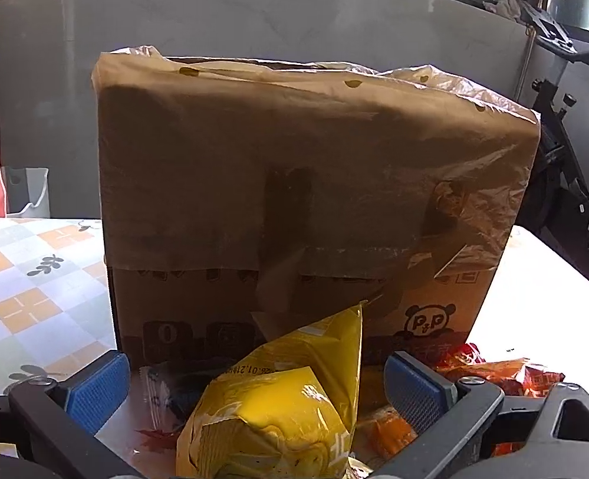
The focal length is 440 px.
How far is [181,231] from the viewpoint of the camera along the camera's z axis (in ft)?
0.864

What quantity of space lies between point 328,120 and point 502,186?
14.1 centimetres

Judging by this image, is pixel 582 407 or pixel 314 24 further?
pixel 314 24

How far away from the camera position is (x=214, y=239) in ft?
0.884

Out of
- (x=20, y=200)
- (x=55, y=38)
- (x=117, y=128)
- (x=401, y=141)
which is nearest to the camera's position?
(x=117, y=128)

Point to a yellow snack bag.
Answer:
(283, 414)

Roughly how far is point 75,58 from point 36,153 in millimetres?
354

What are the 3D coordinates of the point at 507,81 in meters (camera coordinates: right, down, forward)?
(1.006, -0.737, 1.801)

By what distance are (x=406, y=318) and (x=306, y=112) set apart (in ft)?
0.594

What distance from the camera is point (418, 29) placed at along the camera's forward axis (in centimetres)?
156.9

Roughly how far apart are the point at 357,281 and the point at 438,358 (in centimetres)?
12.4

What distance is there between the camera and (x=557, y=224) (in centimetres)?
147.5

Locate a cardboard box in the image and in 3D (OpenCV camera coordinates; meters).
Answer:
[312,207], at (0.011, -0.019, 0.270)

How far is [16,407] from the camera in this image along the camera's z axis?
3.01 inches

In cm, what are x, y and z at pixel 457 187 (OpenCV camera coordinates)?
(11.0, -3.5, 28.3)

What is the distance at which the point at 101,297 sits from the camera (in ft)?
1.276

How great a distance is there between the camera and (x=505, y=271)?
21.37 inches

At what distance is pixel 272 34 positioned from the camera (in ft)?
4.629

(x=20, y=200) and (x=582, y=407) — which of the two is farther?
(x=20, y=200)
